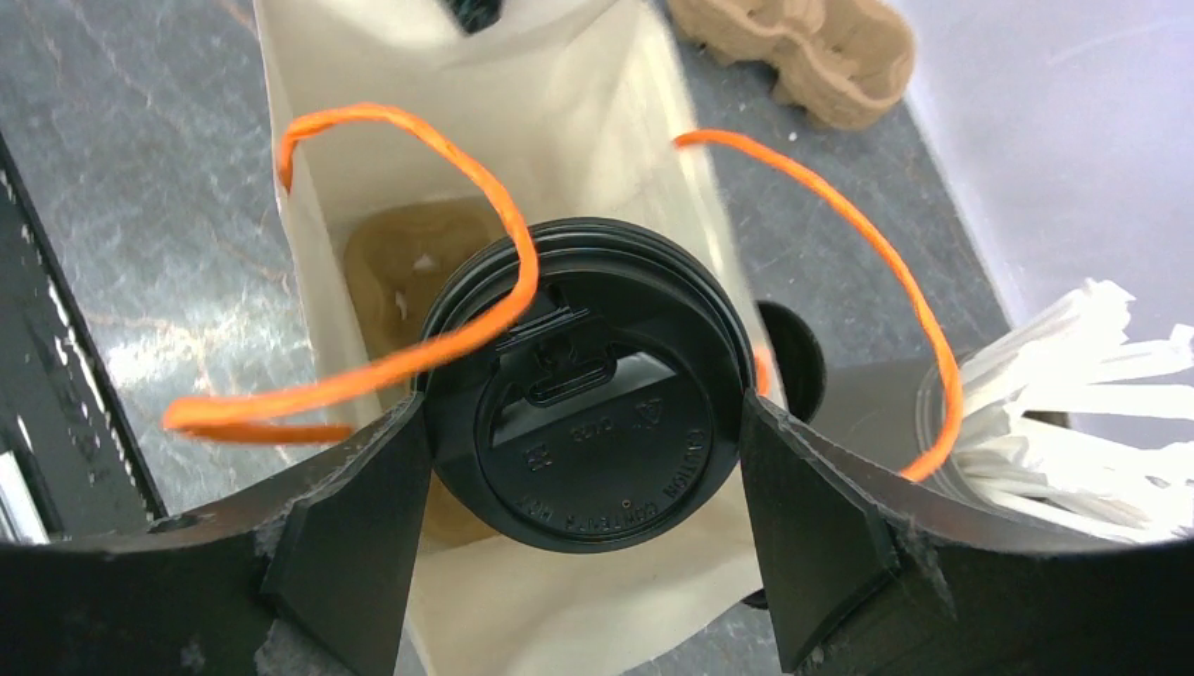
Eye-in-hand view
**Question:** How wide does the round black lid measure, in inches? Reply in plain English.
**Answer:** I'd say 2.6 in.

